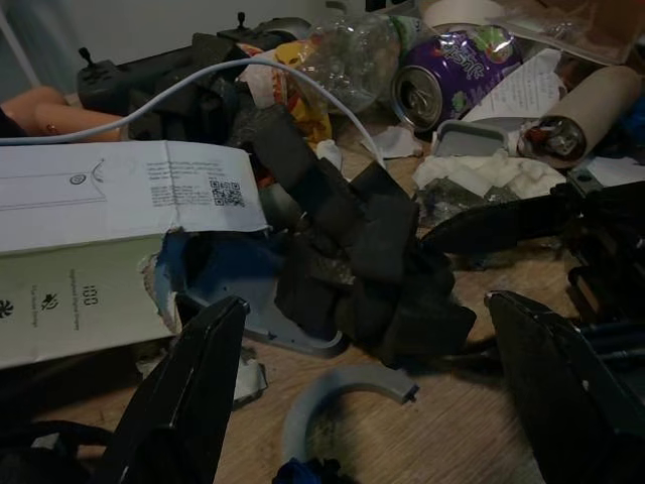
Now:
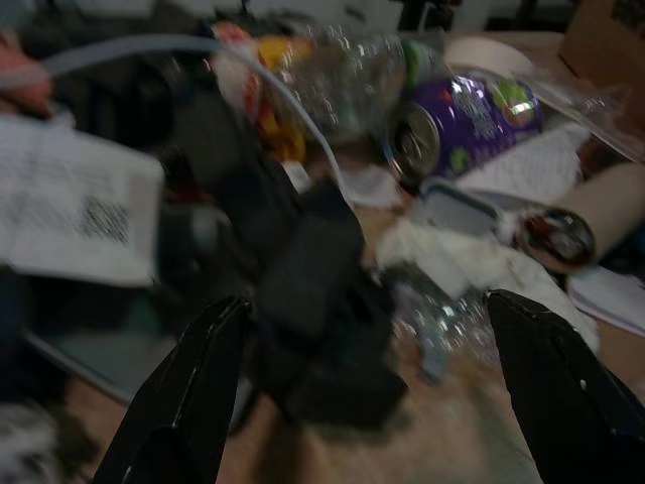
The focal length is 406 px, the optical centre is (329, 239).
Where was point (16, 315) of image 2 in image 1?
[180, 276]
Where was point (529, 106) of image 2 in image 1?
[507, 43]
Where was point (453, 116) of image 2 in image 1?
[446, 67]
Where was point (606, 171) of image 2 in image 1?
[584, 80]
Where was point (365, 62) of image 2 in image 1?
[367, 40]
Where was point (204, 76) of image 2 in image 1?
[245, 85]
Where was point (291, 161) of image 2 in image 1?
[324, 141]
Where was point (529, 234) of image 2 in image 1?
[531, 144]
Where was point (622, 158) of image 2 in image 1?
[598, 66]
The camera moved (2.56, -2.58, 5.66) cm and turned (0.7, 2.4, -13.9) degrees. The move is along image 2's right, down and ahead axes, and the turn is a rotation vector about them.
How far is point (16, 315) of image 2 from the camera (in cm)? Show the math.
Match in image 1: (180, 276)
Lens distortion: too large to triangulate
Depth ≈ 14.1 cm
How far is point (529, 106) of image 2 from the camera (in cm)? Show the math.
Match in image 1: (507, 43)
Lens distortion: small
With the camera's turn undone = (507, 43) rotated by (-0.7, -2.4, 13.9) degrees = (526, 98)
Disparity in y = 98 - 106 = -8 px, too small to triangulate
Depth ≈ 27.8 cm
